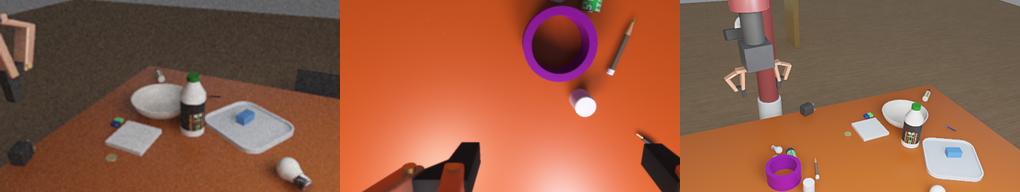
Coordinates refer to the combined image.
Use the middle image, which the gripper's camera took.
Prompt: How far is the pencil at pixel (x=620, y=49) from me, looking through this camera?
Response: Around 40.2 centimeters.

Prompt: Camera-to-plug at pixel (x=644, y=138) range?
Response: Depth: 44.3 centimeters.

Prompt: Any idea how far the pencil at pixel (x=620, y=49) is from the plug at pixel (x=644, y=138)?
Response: About 15.5 centimeters apart.

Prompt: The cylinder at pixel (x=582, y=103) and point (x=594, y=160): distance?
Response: Roughly 13.0 centimeters in a straight line.

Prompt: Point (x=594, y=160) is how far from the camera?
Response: Maybe 46.3 centimeters.

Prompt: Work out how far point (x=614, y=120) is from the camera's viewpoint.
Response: 44.3 centimeters or so.

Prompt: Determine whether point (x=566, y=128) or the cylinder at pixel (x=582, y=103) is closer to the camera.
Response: The cylinder at pixel (x=582, y=103) is closer.

